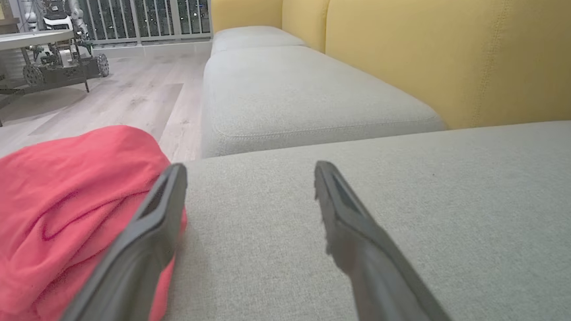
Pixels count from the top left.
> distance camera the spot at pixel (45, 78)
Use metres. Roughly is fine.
2.4 m.
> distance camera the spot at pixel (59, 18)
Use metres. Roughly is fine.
2.3 m.
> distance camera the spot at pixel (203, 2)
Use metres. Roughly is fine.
3.6 m.
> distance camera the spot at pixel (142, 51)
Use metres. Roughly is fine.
3.7 m.
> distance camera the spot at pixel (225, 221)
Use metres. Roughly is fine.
0.3 m.
